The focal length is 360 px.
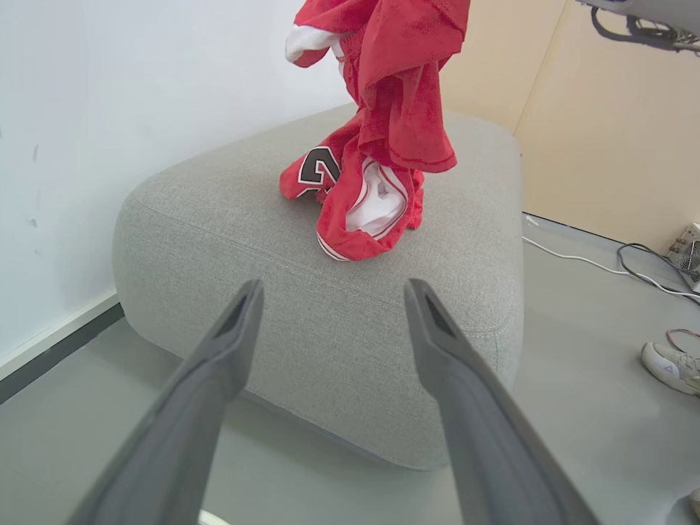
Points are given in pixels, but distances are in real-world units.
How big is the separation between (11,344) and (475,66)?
1.41 m

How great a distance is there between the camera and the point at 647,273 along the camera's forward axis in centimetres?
120.0

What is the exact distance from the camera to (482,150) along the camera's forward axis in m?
0.79

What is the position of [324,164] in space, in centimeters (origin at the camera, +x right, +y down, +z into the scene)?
(-2.8, -10.9, 39.5)

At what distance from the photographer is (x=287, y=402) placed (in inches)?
17.68

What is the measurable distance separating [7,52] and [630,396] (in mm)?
1185

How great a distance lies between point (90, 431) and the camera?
0.47 m

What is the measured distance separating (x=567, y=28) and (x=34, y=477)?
5.331 feet

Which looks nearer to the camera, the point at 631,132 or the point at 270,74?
the point at 270,74

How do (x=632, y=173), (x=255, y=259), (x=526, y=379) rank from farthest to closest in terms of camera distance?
(x=632, y=173) → (x=526, y=379) → (x=255, y=259)

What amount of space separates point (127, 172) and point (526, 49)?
1207mm

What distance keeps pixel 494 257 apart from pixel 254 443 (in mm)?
443

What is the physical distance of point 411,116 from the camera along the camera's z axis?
347 mm

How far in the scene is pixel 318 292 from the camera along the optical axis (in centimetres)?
38.1

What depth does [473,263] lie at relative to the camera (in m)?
0.42

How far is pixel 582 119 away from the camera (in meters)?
1.19

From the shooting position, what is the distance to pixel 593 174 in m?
1.25

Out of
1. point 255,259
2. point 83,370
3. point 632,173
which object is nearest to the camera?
point 255,259

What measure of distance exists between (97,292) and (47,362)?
0.436ft

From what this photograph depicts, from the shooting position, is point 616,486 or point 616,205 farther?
point 616,205

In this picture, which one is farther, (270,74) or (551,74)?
(551,74)

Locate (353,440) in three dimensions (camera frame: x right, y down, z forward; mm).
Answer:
(5, 229, 439)

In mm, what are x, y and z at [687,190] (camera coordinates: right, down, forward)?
(1134, -242, 1176)
